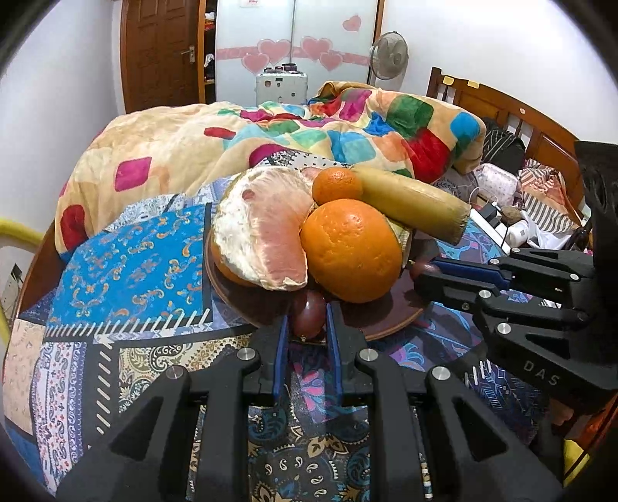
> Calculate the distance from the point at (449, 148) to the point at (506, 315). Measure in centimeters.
around 59.3 cm
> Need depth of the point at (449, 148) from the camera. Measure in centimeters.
around 51.0 cm
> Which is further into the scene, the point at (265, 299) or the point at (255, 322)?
the point at (265, 299)
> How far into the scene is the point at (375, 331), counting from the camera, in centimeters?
around 12.9 cm
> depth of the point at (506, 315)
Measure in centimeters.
around 8.1 cm
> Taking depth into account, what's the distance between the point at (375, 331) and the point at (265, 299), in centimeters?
around 7.2 cm
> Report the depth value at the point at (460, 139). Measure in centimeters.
around 49.7 cm
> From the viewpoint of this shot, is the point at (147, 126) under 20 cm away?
no
